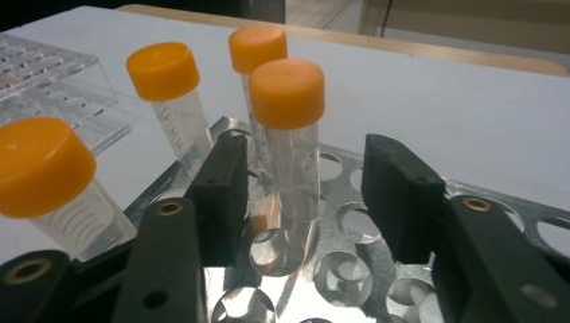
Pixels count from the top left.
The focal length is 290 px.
Distance, the orange-capped tube seen at <287, 135> to pixel <104, 209>? Give it in centimetres. Answer in JSON.
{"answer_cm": 5.2}
What depth does the camera see pixel <104, 209> at? Give it in centimetres. Answer in JSON.
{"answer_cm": 7.5}
Nearer to camera: the orange-capped tube seen at <287, 135>, or pixel <136, 139>? Answer in JSON.
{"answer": "orange-capped tube seen at <287, 135>"}
Which of pixel <326, 195> and pixel <123, 89> is the camera farther from? Answer in JSON.
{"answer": "pixel <123, 89>"}
Find the depth of pixel <472, 111>. Give it in centimetres. Answer in JSON.
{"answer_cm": 29.5}
